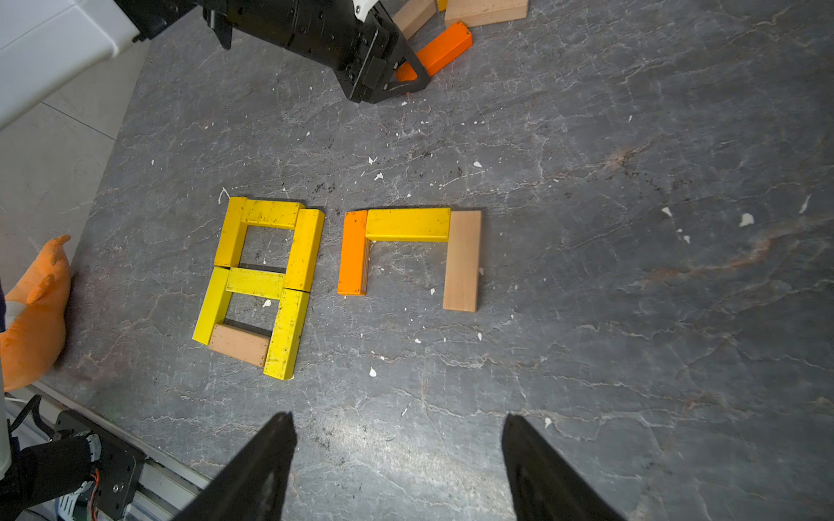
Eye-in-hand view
How far apart, point to point, are the yellow block at (406, 225) and the orange block at (354, 243)? Give it in inches. Leave out the unit.

2.4

From end to end, how long is the yellow block at (406, 225)? Give it in inches. Leave out the unit.

3.5

To pick up the yellow block at (406, 225), how wide is it across? Give it in inches. Leave out the unit.

1.3

Estimate how far from the lens the orange block at (354, 243) is. Give it in inches. Leave out the unit.

12.5

the depth at the yellow block at (406, 225)? Give it in inches. Leave out the unit.

11.9

